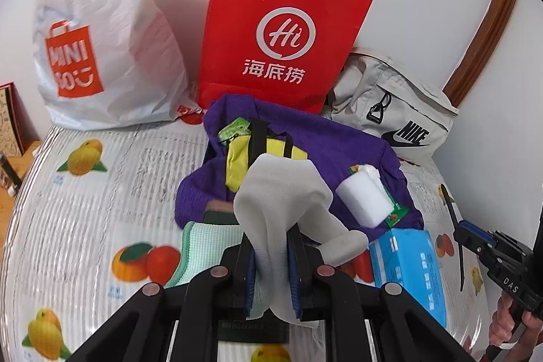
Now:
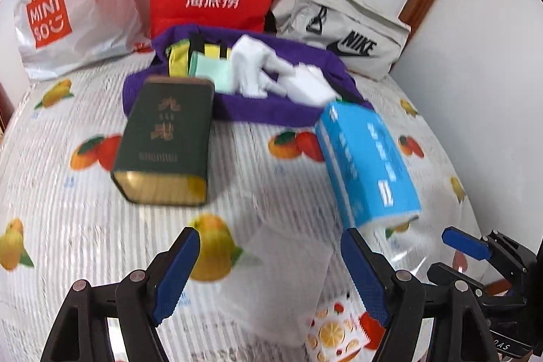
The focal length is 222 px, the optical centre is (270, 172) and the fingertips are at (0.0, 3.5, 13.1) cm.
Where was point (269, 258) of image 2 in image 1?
out of view
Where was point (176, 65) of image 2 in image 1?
[235, 168]
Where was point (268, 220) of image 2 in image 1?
[324, 346]
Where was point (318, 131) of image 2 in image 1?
[373, 250]
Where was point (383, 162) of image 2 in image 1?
[428, 291]
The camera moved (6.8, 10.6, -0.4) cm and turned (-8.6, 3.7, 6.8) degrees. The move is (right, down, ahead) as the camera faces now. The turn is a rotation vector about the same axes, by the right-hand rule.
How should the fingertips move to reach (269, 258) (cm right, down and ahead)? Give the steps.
Same point in image 1: out of view, so can't triangulate
Estimated depth ≈ 19.8 cm
Right of the camera ≈ -0.1 cm
Down from the camera ≈ 8.1 cm
Offset = (right, down, depth) - fingertips = (-0.1, 8.1, 19.8) - (0.0, 3.5, 13.1) = (-0.1, 4.6, 6.7) cm
Between the fingers? no
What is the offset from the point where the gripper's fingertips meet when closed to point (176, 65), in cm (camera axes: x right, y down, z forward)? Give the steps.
Same point in image 1: (235, 168)
Lens distortion: too large to triangulate
Estimated depth ≈ 25.7 cm
Right of the camera ≈ -12.7 cm
Down from the camera ≈ -14.4 cm
Offset = (right, down, depth) - fingertips = (-12.7, -14.4, 25.7) - (0.0, 3.5, 13.1) = (-12.7, -17.9, 12.6) cm
Between the fingers? no
